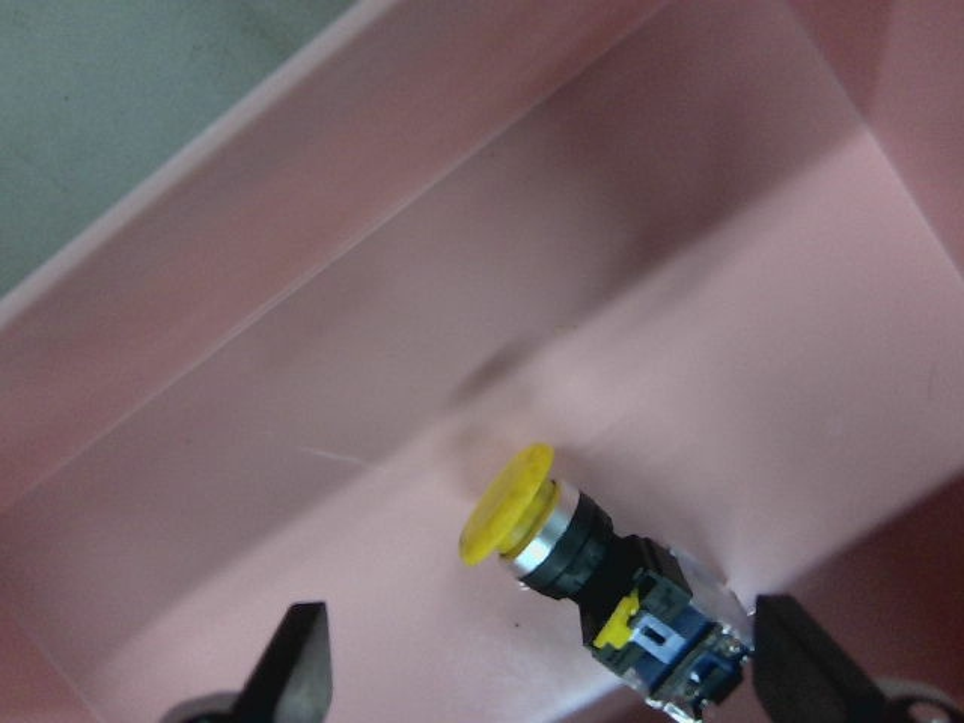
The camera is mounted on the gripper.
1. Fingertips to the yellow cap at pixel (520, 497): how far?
2.9cm
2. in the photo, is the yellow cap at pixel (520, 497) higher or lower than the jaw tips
higher
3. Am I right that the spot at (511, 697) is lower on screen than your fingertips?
yes
